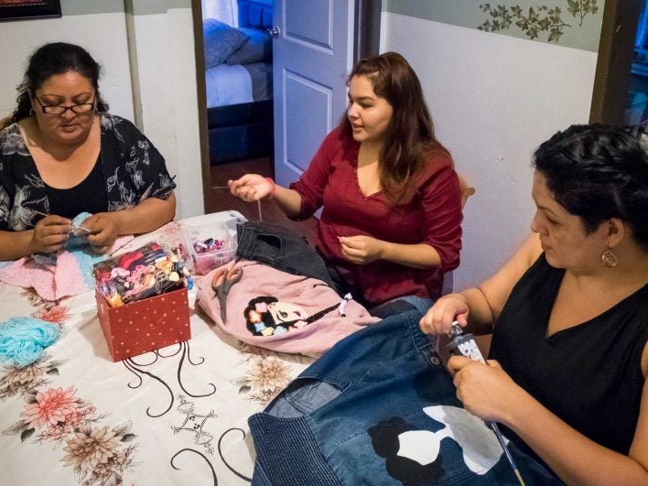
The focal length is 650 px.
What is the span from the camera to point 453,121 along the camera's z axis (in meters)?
2.62

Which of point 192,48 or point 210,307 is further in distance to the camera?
point 192,48

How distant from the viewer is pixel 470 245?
2698 millimetres

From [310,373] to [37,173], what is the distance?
1.01m

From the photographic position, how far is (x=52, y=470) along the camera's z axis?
1037mm

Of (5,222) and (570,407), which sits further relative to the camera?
(5,222)

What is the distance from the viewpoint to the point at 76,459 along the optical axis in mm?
1061

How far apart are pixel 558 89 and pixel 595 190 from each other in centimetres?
124

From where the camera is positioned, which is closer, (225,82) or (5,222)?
(5,222)

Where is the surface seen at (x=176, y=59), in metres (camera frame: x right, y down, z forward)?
(-0.54, -0.66, 2.37)

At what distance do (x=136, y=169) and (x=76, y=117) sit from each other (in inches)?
9.2

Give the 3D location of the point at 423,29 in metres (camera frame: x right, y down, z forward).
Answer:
(0.40, -0.86, 2.65)

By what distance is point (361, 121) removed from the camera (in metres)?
1.73

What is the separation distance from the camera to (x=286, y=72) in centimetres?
364

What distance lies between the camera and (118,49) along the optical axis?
240 centimetres

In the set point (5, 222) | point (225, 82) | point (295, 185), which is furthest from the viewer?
point (225, 82)

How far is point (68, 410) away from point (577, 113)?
172 centimetres

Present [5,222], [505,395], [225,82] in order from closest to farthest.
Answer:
[505,395] < [5,222] < [225,82]

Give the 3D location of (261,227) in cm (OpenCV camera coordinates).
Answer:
(-15, -4, 158)

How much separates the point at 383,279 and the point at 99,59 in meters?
1.37

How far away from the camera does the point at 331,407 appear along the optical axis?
3.53 feet

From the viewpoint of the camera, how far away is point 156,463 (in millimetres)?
1055

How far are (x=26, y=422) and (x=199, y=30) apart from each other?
1644mm
